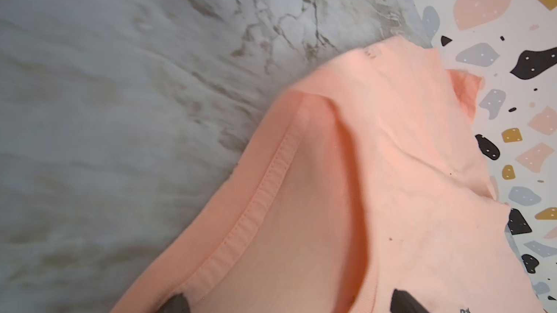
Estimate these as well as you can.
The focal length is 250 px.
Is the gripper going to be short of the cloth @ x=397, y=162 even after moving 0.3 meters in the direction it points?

no

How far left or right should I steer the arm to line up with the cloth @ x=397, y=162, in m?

Looks like 0.089 meters right.

